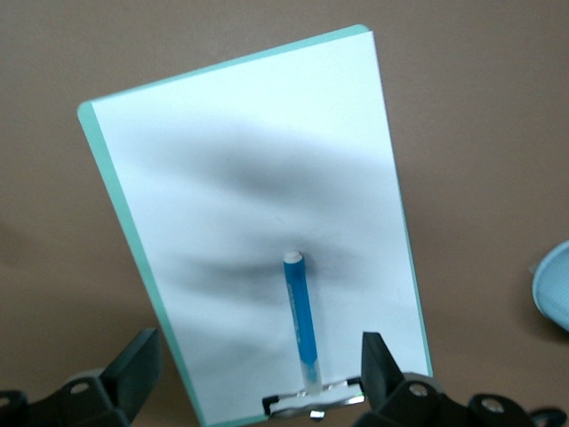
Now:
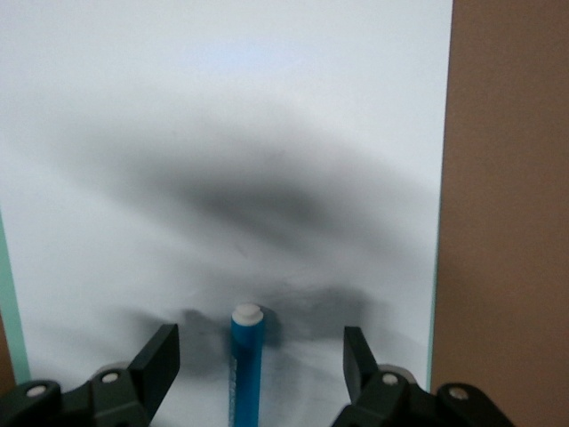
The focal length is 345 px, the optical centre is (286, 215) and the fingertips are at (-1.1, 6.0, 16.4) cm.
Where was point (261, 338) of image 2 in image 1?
[304, 272]
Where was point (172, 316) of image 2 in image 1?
[245, 263]
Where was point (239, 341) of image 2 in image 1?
[290, 275]
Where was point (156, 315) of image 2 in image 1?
[234, 261]
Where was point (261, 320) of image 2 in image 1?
[301, 259]
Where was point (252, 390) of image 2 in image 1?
[305, 305]
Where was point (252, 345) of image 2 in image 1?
[299, 277]
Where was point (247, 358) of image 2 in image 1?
[298, 285]
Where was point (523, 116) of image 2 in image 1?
[434, 102]
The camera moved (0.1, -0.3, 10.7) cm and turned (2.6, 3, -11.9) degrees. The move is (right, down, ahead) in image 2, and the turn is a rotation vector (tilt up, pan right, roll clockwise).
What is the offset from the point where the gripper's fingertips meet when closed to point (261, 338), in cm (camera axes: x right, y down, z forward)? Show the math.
In image 1: (304, 272)
Lens distortion: small
Corrected for the turn = (304, 272) rotated by (-2.6, -3, 11.9) degrees = (272, 289)
Disparity in y = 289 - 338 = -49 px
Pixels from centre = 289 - 215 = 74 px
Depth = (focal length × move down - pixels from centre × move ahead) / disparity = (345 × (-0.3) - 74 × 10.7) / (-49) = (-103.5 - 791.8) / (-49) = -895.3 / (-49) = 18.3 cm
Right of the camera = (x - centre x) × depth / focal length = (261 - 286) × 18.3 / 345 = -1.3 cm
Down from the camera = (y - centre y) × depth / focal length = (338 - 215) × 18.3 / 345 = 6.5 cm
Offset = (right, down, depth) - fingertips = (-1.3, 6.5, 18.3) - (-1.1, 6.0, 16.4) = (-0.2, 0.5, 1.9) cm
Between the fingers? no
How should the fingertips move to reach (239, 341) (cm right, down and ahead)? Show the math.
In image 1: (290, 275)
Lens distortion: small
Corrected for the turn = (290, 275) rotated by (-2.6, -3, 11.9) degrees = (258, 289)
Disparity in y = 289 - 341 = -52 px
Pixels from centre = 289 - 215 = 74 px
Depth = (focal length × move down - pixels from centre × move ahead) / disparity = (345 × (-0.3) - 74 × 10.7) / (-52) = (-103.5 - 791.8) / (-52) = -895.3 / (-52) = 17.2 cm
Right of the camera = (x - centre x) × depth / focal length = (239 - 286) × 17.2 / 345 = -2.3 cm
Down from the camera = (y - centre y) × depth / focal length = (341 - 215) × 17.2 / 345 = 6.3 cm
Offset = (right, down, depth) - fingertips = (-2.3, 6.3, 17.2) - (-1.1, 6.0, 16.4) = (-1.2, 0.3, 0.8) cm
Between the fingers? maybe
